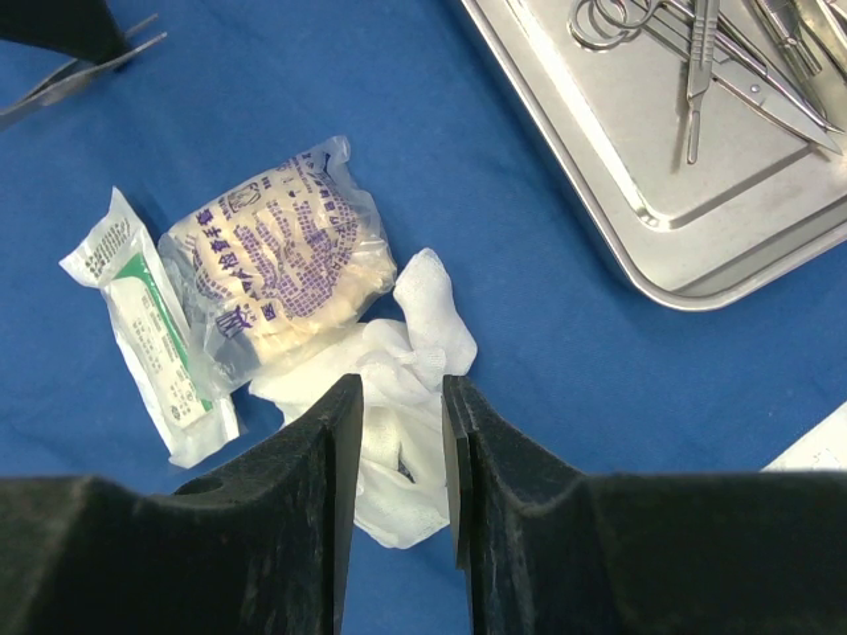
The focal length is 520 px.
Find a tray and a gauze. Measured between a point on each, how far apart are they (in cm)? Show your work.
Tray: pixel (702, 234), depth ≈ 24.0 cm
Gauze: pixel (115, 261), depth ≈ 24.7 cm
Offset across the image ≈ 27.7 cm
Depth offset = 24.7 - 24.0 = 0.7 cm
Distance = √(offset across the image² + depth offset²) = √(27.7² + 0.7²) = 27.7 cm
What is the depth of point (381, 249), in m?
0.22
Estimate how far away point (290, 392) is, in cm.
21.4
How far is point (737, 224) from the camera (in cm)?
23.8
